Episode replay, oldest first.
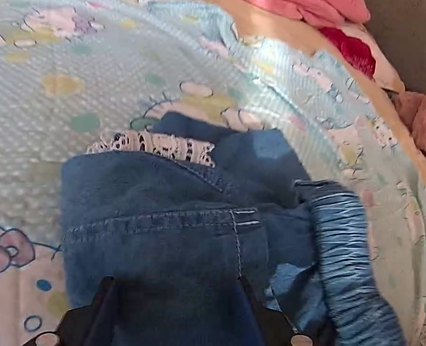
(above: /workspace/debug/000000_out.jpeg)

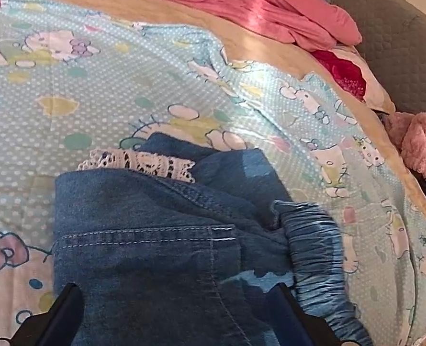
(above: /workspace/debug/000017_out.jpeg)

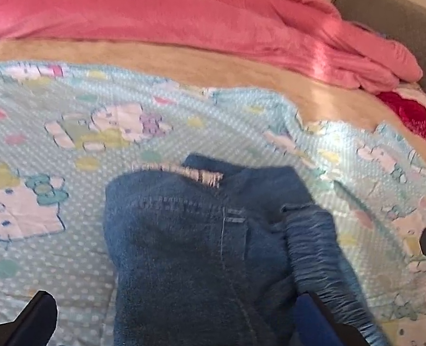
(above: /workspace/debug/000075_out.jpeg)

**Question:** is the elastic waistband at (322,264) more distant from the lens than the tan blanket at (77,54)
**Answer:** No.

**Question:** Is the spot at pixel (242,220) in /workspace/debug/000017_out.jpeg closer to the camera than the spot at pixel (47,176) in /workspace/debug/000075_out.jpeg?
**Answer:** Yes.

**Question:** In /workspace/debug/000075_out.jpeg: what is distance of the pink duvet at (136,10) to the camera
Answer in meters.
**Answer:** Roughly 0.576 m.

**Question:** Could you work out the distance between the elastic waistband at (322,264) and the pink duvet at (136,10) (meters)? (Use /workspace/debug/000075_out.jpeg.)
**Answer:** Roughly 0.636 m.

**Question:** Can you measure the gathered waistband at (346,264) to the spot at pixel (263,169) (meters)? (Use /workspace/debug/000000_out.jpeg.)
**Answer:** Roughly 0.096 m.

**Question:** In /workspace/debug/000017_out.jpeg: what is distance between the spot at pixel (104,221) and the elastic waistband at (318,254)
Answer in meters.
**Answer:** Roughly 0.111 m.

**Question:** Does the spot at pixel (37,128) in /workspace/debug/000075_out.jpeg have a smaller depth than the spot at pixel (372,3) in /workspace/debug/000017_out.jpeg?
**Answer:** Yes.

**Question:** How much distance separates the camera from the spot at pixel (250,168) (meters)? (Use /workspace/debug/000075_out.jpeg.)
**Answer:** Roughly 0.265 m.

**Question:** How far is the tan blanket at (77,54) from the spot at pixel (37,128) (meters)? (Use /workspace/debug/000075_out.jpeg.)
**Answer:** Roughly 0.260 m.

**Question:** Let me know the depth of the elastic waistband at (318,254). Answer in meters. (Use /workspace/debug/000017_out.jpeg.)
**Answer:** Roughly 0.146 m.

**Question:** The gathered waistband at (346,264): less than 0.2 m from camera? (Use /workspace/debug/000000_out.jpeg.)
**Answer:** Yes.

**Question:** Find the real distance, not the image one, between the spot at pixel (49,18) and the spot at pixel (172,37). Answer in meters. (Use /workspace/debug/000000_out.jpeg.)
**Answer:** Roughly 0.146 m.

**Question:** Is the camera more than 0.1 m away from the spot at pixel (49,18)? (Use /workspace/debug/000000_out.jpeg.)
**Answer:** Yes.

